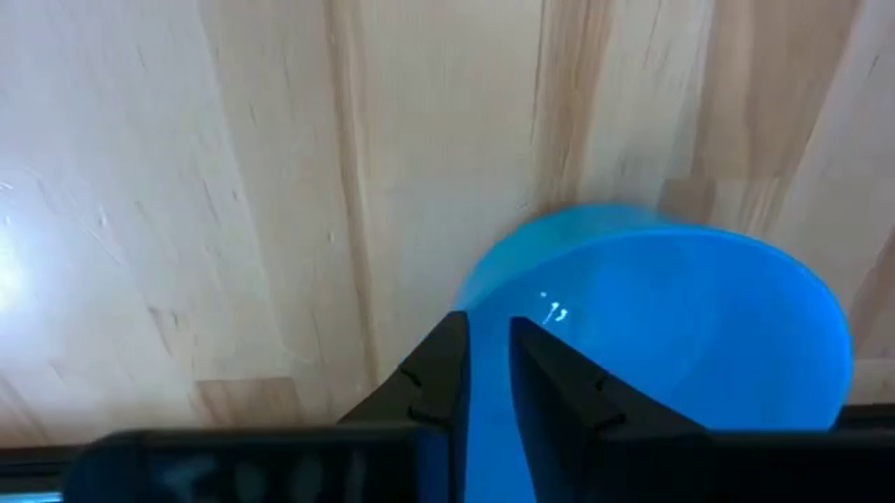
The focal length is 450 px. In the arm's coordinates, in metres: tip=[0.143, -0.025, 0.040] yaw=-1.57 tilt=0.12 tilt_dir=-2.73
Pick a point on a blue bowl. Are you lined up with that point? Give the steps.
Blue bowl: pixel (671, 336)
Going straight down, the gripper lands at: (473, 245)
Error right in the picture ≈ 0.065 m
Error up in the picture ≈ -0.025 m
Picture right, in the arm's axes = (cos(yaw), sin(yaw)) = (cos(-1.57), sin(-1.57)) = (0.001, -1.000)
Picture up, in the arm's axes = (-sin(yaw), cos(yaw)) = (1.000, 0.001)
Move = error right × picture right + error up × picture up = 0.065 × (0.001, -1.000) + (-0.025) × (1.000, 0.001) = (-0.025, -0.065) m
New position = tip + move = (0.143, -0.025) + (-0.025, -0.065) = (0.118, -0.090) m
Distance to move = √((-0.025)² + (-0.065)²) = 0.070 m
Lined up (within 0.02 m)? 0.070 ≥ 0.02, so no
